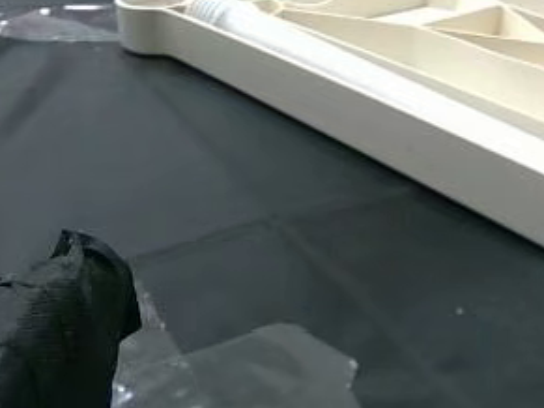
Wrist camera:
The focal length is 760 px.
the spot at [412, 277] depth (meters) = 0.332
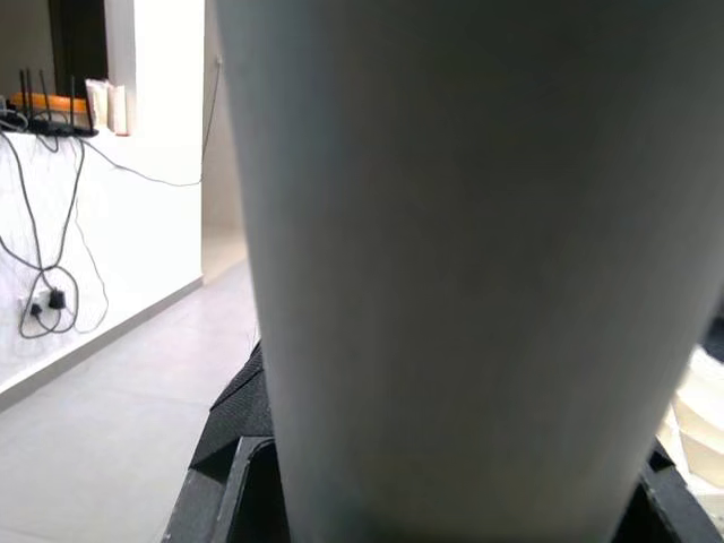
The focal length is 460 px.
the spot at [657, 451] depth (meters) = 0.068
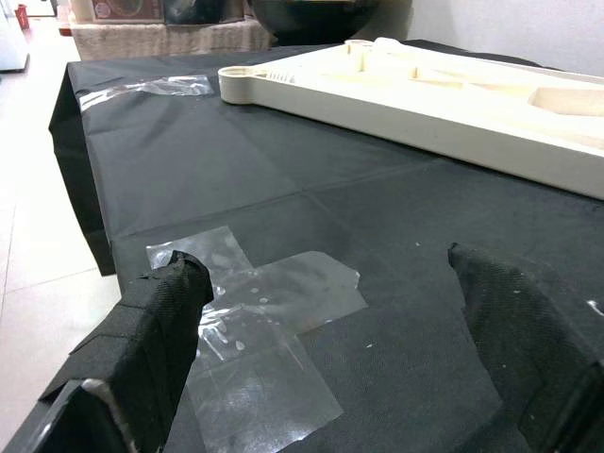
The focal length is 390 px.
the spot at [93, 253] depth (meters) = 0.863
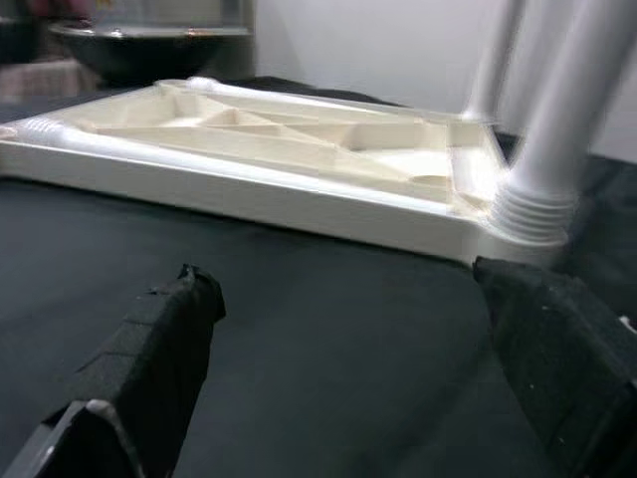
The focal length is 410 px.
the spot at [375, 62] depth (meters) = 0.811
